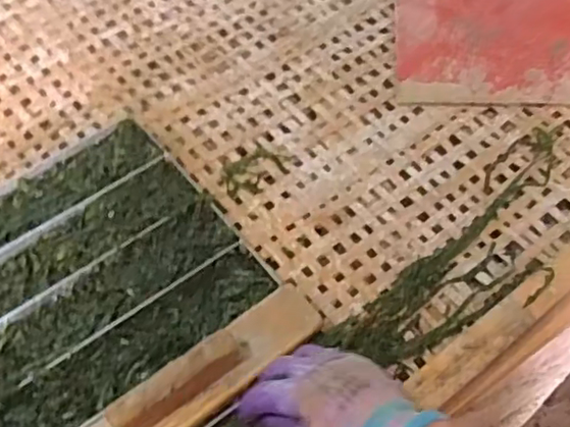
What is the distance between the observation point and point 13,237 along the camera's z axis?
0.623 meters

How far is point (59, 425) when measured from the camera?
0.521 meters

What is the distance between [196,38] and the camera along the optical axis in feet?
2.572

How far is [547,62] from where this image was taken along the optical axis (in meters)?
0.710

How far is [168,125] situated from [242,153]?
0.263 feet

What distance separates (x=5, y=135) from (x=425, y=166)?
416mm

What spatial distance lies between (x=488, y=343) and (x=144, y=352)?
0.284 metres

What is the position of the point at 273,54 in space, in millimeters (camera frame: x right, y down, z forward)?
(-8, -170, 759)

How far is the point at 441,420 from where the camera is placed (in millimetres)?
423

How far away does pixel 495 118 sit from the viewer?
2.257ft

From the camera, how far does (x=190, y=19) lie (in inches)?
31.61

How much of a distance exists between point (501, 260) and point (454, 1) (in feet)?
1.129

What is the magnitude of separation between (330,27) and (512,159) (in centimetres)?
26.4

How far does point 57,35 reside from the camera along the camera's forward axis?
79.5 centimetres

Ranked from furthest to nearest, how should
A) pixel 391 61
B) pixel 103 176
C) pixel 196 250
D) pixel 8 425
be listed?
1. pixel 391 61
2. pixel 103 176
3. pixel 196 250
4. pixel 8 425

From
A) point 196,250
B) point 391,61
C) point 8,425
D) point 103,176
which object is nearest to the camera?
point 8,425

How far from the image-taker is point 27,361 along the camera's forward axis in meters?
0.551

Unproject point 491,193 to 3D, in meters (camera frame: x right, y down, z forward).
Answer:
(0.205, -0.021, 0.635)

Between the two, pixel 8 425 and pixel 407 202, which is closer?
pixel 8 425

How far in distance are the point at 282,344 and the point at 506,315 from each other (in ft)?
0.643

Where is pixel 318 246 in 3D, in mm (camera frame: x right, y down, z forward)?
(32, 31, 604)

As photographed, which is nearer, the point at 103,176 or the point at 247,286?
the point at 247,286

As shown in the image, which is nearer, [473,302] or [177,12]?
[473,302]
